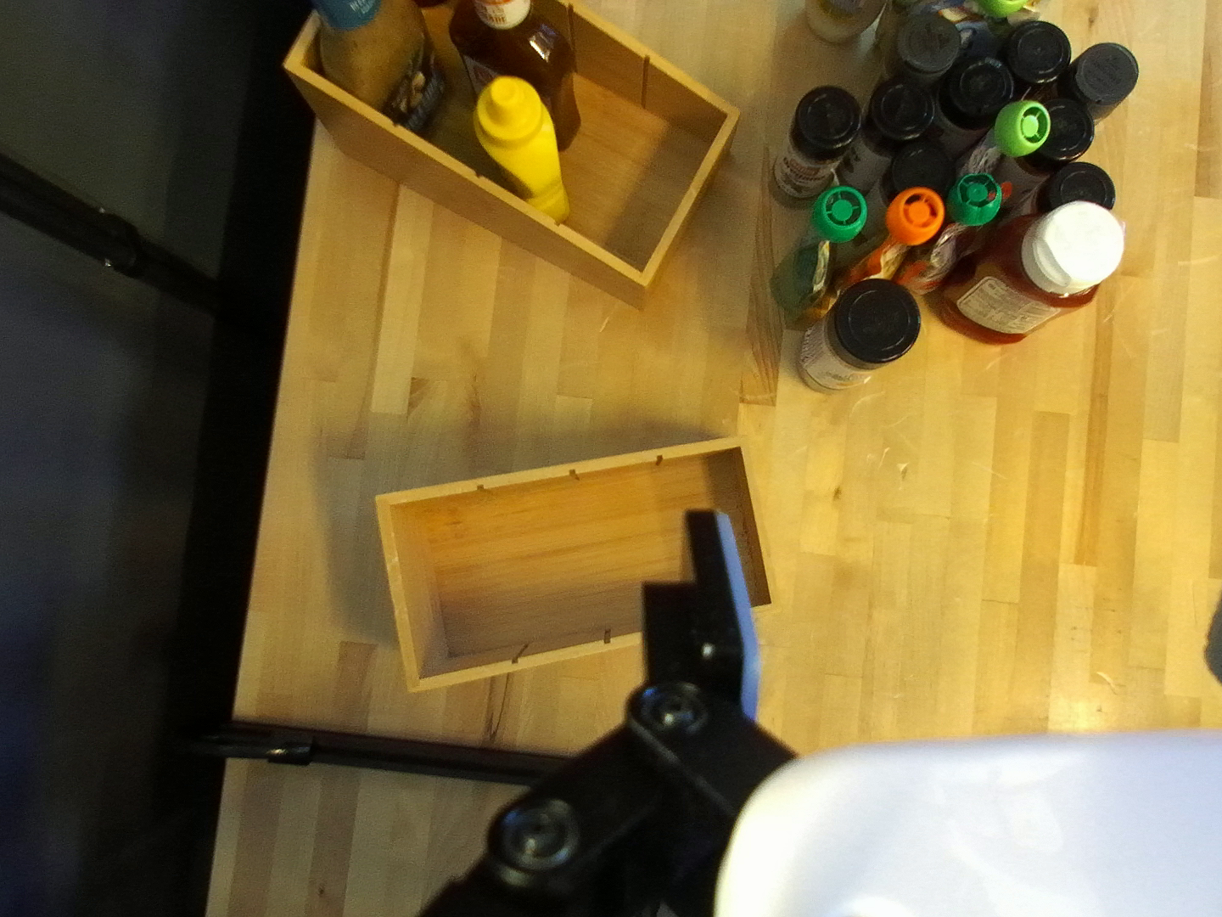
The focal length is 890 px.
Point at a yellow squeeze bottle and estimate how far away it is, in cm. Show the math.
Pixel: (508, 119)
Edges: (500, 164), (555, 135)
Size in the image = sqrt((555 - 500)^2 + (164 - 135)^2) = 62 px
Physical size: about 4.1 cm
Distance = focal length * physical size / size in the image = 890 * 4.1 / 62 = 58.9 cm
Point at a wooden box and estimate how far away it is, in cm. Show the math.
Pixel: (525, 552)
Edges: (391, 594), (758, 530)
Size in the image = sqrt((758 - 391)^2 + (594 - 530)^2) = 373 px
Physical size: about 26.4 cm
Distance = focal length * physical size / size in the image = 890 * 26.4 / 373 = 63.0 cm
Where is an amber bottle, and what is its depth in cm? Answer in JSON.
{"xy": [508, 42], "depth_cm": 55.7}
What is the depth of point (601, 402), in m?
0.687
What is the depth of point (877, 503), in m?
0.680
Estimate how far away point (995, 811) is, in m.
0.074
